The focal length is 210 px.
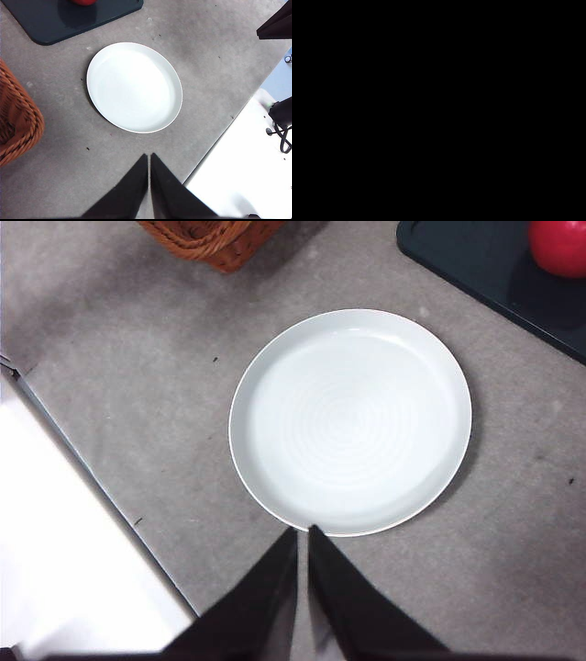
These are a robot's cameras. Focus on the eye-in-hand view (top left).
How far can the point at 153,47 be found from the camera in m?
0.459

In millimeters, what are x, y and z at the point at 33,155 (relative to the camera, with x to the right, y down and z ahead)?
(-165, 65, 297)

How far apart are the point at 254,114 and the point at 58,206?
45.5 cm

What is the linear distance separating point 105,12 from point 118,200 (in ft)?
1.446

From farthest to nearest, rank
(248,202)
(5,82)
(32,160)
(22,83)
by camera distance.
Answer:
(248,202) → (22,83) → (32,160) → (5,82)

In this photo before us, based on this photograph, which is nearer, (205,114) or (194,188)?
(194,188)

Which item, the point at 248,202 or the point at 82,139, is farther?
the point at 248,202

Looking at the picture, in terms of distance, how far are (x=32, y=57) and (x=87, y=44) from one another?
0.321ft

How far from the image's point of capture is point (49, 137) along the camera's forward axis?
1.025 ft

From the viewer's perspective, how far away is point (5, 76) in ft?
0.855

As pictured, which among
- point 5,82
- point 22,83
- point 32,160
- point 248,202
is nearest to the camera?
point 5,82

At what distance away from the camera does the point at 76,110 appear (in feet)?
1.126

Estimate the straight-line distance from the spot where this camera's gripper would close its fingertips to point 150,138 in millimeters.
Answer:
254

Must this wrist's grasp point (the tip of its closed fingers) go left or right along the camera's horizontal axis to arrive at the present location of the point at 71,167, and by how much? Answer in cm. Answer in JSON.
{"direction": "left", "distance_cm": 11.7}

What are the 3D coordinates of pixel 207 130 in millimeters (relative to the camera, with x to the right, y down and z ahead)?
(121, 44, 432)

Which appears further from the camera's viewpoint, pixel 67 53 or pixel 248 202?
pixel 248 202

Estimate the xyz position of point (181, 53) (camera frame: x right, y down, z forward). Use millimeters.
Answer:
(75, -133, 487)

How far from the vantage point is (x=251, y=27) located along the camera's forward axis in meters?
0.645

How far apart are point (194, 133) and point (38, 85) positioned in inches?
11.53

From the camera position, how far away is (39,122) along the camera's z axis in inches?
10.11

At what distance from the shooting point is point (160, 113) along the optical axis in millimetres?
400

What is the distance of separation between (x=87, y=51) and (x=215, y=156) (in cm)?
32.3

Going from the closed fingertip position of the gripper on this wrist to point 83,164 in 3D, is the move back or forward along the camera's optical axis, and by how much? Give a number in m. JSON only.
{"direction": "forward", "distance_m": 0.194}

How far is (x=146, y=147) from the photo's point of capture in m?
0.366

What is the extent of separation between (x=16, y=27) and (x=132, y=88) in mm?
222

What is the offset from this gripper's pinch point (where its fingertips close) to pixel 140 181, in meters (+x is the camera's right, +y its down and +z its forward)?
(-0.005, 0.001, -0.035)

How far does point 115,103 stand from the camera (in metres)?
0.371
